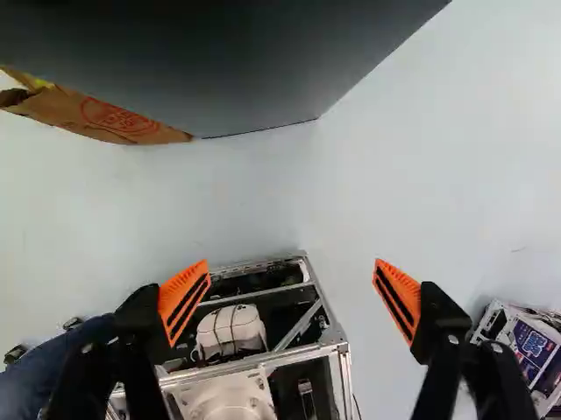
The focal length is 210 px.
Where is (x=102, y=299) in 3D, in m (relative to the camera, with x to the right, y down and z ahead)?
(-0.853, 0.366, 0.936)

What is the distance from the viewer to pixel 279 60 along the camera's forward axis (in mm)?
292

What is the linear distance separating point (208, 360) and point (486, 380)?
1.944 feet

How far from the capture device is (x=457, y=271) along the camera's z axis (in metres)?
1.072

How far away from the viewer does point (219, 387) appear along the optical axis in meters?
0.407

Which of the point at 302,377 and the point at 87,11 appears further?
the point at 302,377

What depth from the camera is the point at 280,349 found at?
44.7 cm

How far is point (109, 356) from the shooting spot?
0.338 feet

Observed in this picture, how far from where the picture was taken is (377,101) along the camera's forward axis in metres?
0.839

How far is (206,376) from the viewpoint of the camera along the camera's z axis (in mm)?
401

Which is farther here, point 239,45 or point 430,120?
point 430,120

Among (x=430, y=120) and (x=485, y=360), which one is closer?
(x=485, y=360)

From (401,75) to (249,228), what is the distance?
0.880m

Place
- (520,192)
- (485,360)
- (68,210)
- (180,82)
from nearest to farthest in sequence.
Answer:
(485,360) < (180,82) < (68,210) < (520,192)

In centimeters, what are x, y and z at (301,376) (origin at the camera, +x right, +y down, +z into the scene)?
(2.7, 36.3, 48.0)

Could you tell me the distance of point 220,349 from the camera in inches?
20.49

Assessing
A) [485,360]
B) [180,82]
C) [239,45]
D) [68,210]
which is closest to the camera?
[485,360]

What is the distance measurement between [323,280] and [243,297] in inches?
19.00

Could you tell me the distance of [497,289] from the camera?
3.689 feet

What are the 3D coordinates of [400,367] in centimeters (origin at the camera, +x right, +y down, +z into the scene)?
(64.2, 86.4, 120.3)

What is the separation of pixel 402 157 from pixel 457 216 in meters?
0.416

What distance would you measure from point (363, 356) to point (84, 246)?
4.791 ft

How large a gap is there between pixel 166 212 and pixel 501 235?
161.2cm
